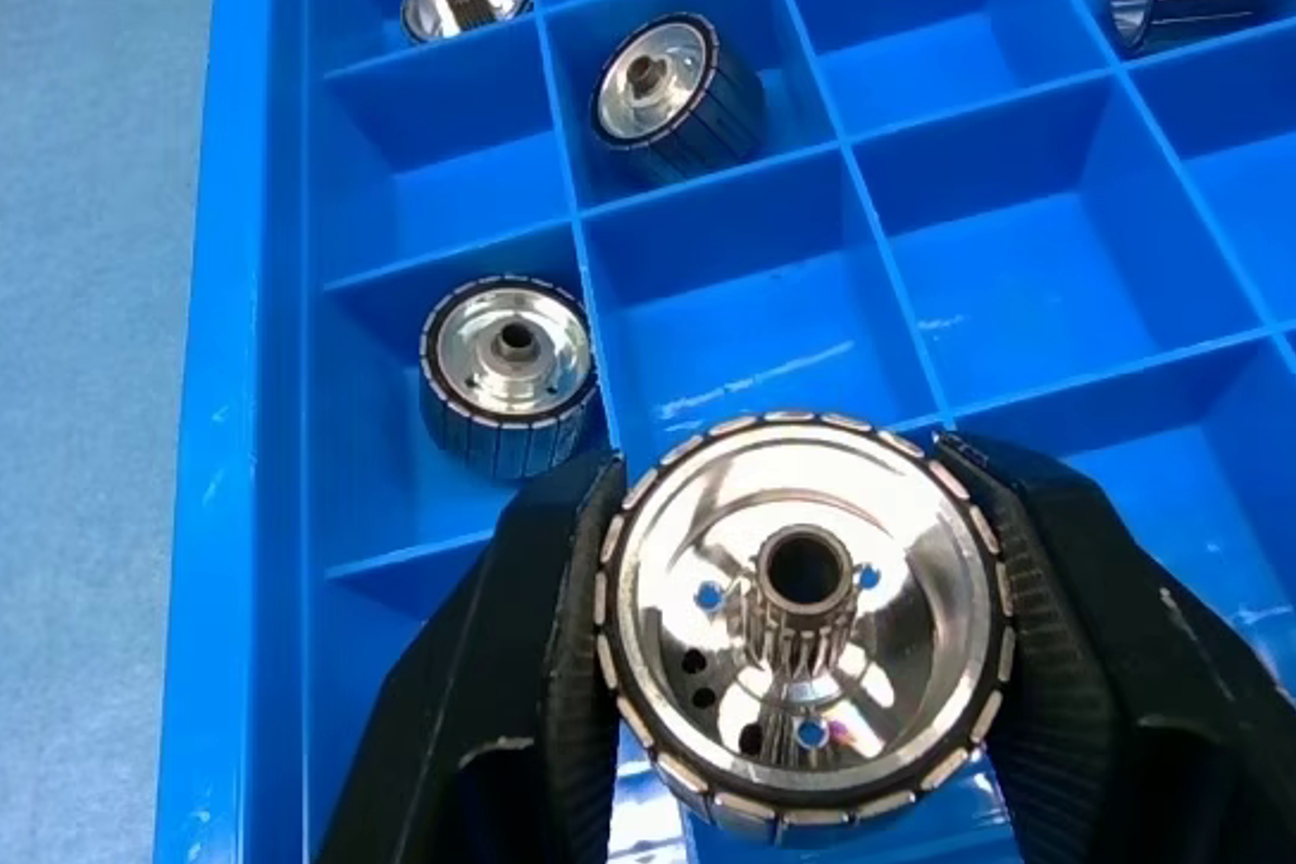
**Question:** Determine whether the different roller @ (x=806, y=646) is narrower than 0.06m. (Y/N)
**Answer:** Y

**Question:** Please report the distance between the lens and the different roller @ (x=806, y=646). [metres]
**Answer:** approx. 0.080m

